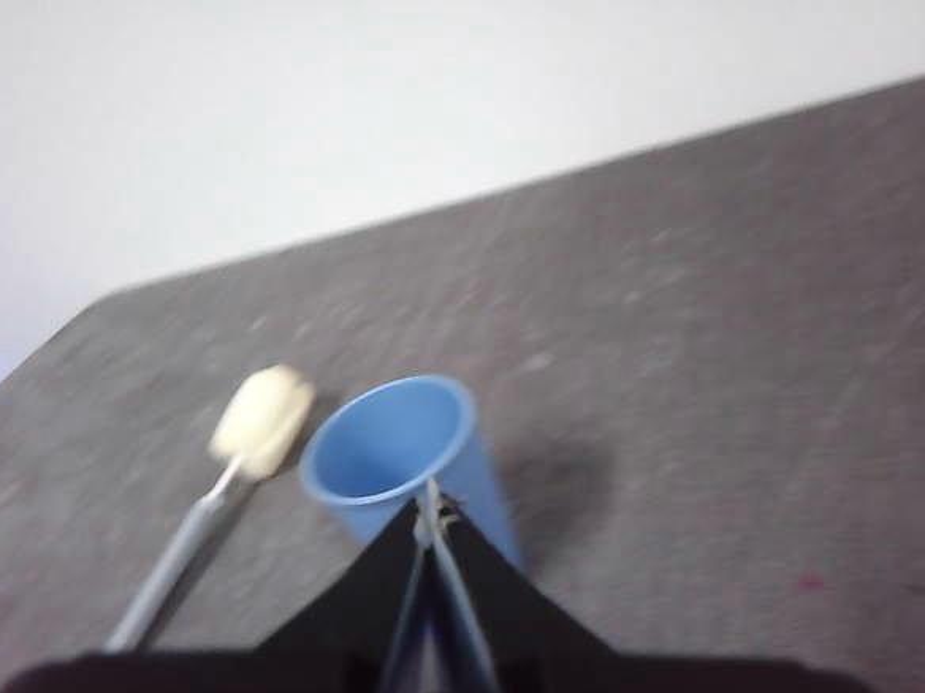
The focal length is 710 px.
For a straight-on approach to the grey handle, what lateral and vertical repositioning does the gripper need first? You'd go 152 millimeters to the left and 188 millimeters down.
Looking at the image, how far left or right of the fingertips is the cup? That's 12 millimeters to the left.
After going 400 millimeters forward, am I still short of the cup? (Y/N) N
Please estimate how far the grey handle lies ahead of the gripper tips along its pointing axis. Roughly 295 millimeters.
